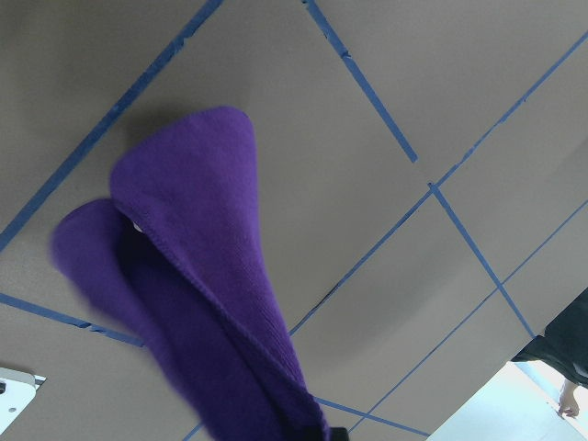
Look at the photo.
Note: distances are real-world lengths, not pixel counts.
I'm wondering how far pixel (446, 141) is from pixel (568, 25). Around 0.221 m.
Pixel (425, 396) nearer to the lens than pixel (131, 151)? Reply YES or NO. NO
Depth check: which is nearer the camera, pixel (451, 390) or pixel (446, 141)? Pixel (446, 141).
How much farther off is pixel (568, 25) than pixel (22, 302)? Depth difference is 0.149 m.
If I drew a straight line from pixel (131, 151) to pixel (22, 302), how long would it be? Looks like 0.190 m.
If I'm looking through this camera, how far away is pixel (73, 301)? 0.443 m from the camera.
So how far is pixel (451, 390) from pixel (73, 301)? approx 0.978 m
